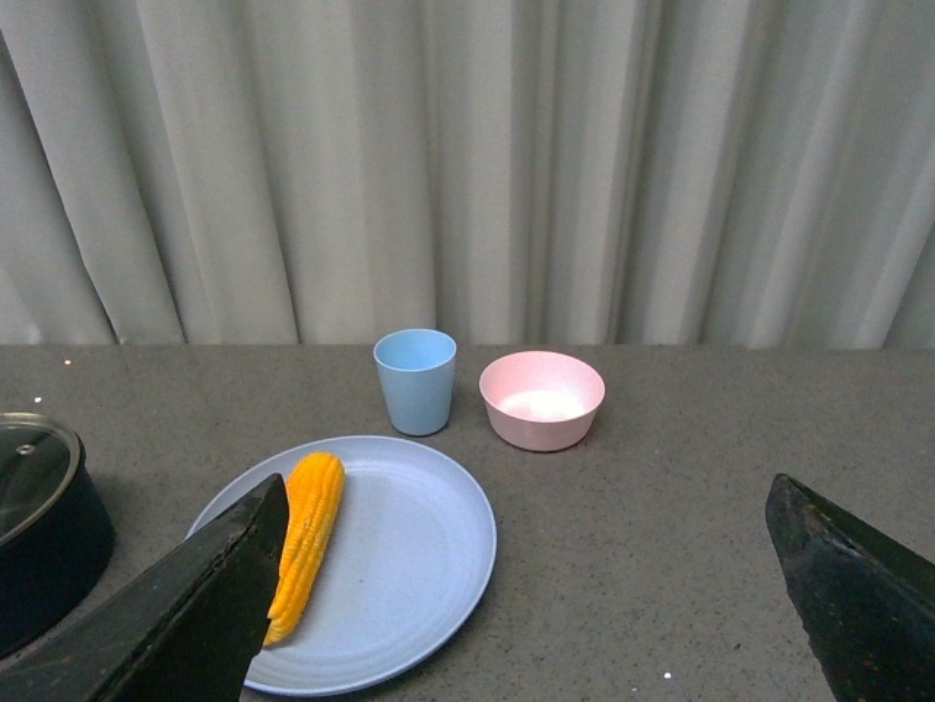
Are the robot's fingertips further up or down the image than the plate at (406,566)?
up
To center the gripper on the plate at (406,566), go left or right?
left
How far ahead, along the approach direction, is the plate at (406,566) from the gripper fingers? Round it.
0.21 m
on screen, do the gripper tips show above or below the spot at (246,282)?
below
